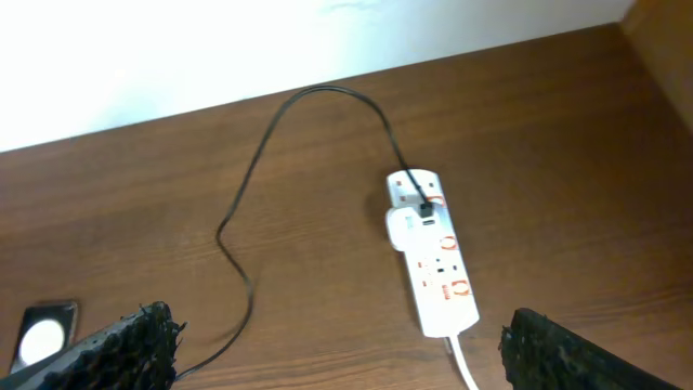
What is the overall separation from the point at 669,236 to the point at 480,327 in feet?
0.881

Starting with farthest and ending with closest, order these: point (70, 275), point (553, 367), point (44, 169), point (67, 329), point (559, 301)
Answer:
point (44, 169) → point (70, 275) → point (67, 329) → point (559, 301) → point (553, 367)

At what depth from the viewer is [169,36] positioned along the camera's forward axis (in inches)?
16.90

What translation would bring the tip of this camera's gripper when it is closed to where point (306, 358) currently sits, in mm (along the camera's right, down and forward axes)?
(-43, 159, 319)

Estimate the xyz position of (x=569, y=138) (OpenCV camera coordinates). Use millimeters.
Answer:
(322, -79, 497)

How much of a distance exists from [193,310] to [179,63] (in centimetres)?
32.7

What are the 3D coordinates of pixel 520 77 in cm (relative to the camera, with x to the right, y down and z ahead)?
(27.6, -18.1, 54.4)

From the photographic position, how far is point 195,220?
49.3 cm

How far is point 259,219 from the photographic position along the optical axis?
0.487m

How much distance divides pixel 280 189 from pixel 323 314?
0.182 meters

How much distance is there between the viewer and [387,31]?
0.493 m

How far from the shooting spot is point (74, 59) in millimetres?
432

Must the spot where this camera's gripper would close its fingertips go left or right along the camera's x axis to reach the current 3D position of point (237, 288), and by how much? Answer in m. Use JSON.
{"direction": "left", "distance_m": 0.136}

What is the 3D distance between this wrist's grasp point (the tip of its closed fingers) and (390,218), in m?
0.321

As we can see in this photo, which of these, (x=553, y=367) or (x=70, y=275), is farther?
(x=70, y=275)

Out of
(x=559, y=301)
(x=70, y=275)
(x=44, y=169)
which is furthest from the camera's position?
(x=44, y=169)

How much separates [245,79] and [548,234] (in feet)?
1.551

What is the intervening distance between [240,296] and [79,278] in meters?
0.231

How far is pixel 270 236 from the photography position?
18.72 inches

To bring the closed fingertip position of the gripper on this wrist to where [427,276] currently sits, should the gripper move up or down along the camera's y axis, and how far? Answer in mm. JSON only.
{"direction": "down", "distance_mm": 63}

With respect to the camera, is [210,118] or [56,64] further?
[210,118]

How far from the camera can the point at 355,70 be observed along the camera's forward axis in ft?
1.823

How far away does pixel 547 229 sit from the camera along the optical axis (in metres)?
0.450

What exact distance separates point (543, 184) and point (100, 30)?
1.923 feet

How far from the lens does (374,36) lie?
0.497 metres

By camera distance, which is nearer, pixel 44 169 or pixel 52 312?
pixel 52 312

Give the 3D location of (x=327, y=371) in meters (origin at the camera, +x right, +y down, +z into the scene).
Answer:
(-0.018, 0.206, 0.407)
